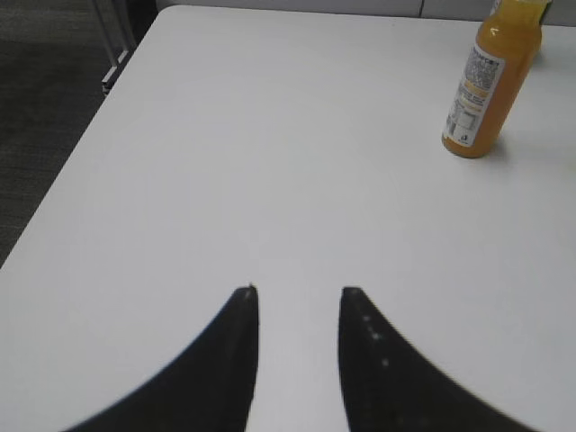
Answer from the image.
1. Estimate the sideways and vertical offset of the bottle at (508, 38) from the gripper's line of sight.
A) left: 7.0 in, then up: 2.8 in
B) right: 7.0 in, then up: 2.8 in
C) right: 7.0 in, then down: 2.8 in
D) left: 7.0 in, then down: 2.8 in
B)
2. What's the along-axis gap between the gripper tips and the bottle?
A) 20.7 in
B) 6.6 in
C) 3.8 in
D) 11.7 in
D)
